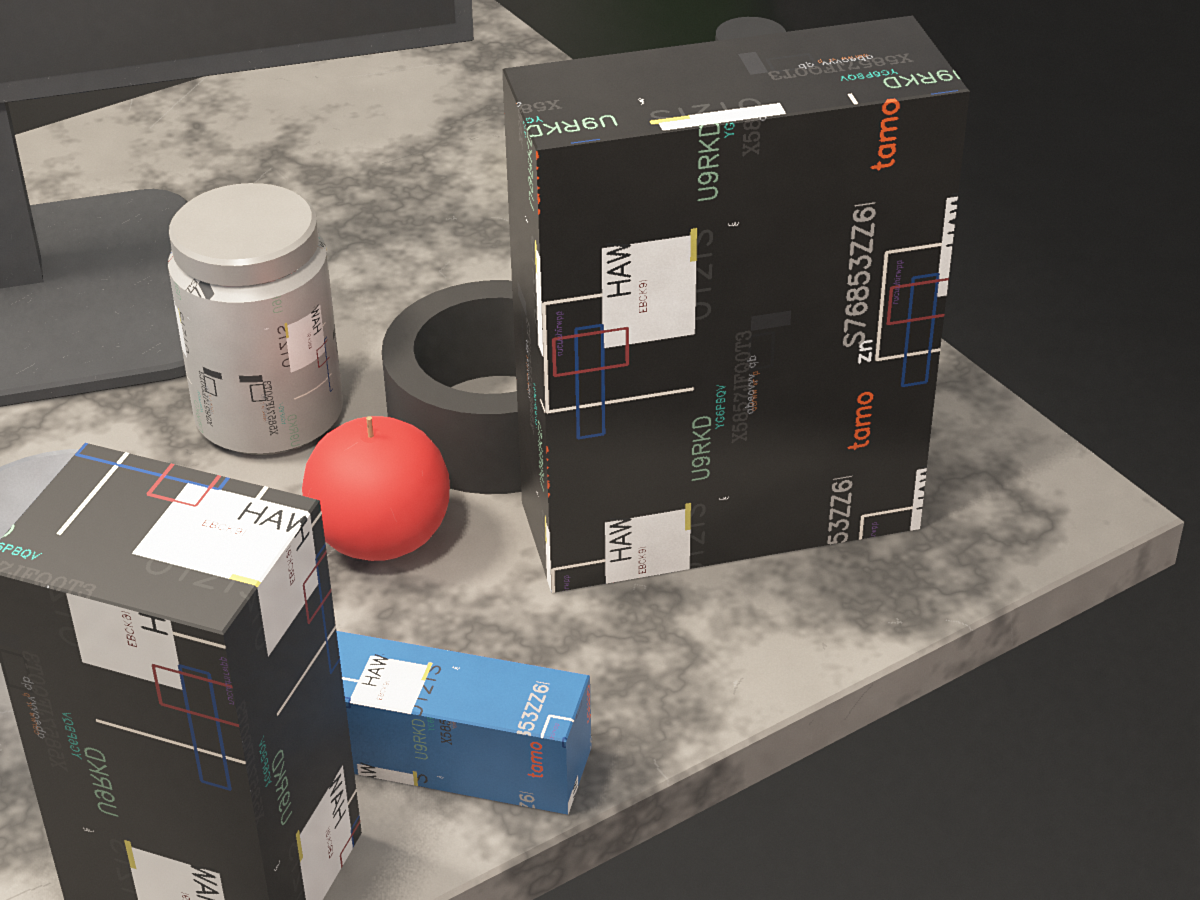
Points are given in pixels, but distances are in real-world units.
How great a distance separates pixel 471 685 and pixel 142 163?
1.671 feet

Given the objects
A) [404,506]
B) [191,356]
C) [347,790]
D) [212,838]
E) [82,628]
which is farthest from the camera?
[191,356]

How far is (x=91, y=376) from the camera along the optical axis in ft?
3.444

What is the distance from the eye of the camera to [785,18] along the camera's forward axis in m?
3.128

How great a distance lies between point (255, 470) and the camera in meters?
1.008

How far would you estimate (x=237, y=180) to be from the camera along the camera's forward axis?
3.956 ft

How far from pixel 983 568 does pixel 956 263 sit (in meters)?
1.731

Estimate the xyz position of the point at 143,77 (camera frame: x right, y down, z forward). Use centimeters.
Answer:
(-22.5, -18.3, 104.4)

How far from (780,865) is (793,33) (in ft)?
3.879

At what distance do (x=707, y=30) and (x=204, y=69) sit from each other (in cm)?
212.6

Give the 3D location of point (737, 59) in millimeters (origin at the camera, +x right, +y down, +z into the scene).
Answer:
(55, -155, 844)

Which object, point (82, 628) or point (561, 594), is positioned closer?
point (82, 628)

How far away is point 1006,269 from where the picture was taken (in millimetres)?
2624

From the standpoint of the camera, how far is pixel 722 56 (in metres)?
0.846

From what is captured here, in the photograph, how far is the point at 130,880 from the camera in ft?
2.571

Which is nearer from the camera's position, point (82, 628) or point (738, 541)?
point (82, 628)

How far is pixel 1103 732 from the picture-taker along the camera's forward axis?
202.7 centimetres

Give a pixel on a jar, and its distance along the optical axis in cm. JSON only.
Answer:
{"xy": [255, 318], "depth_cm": 95.9}
